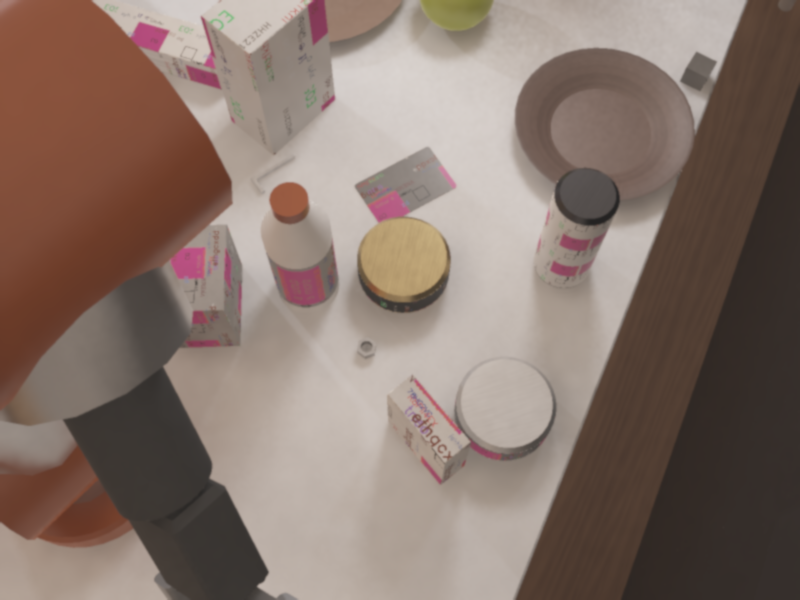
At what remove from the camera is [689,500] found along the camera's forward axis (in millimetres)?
1258

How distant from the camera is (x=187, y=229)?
33.1 cm

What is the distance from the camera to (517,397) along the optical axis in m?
0.779

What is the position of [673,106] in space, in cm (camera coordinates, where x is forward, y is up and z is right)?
(91.4, 19.1, 27.0)

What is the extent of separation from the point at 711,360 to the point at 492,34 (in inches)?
31.07

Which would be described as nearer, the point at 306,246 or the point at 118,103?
the point at 118,103

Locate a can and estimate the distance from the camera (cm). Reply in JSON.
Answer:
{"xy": [505, 408], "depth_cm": 77.6}

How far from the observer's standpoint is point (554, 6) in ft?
3.218

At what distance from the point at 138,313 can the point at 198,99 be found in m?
0.655

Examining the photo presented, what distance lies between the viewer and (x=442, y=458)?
2.330 ft

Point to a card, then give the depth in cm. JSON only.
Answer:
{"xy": [405, 185], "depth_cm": 89.7}

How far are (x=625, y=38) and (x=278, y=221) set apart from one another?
463mm

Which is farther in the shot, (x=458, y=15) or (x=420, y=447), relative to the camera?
(x=458, y=15)

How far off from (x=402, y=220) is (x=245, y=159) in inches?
7.08

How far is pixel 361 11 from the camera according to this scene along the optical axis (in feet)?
3.175

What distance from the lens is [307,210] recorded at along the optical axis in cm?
71.0

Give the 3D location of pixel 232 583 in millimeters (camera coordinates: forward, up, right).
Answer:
(399, -122, -72)

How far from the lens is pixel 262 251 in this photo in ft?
2.856

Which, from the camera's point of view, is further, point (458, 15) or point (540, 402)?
point (458, 15)
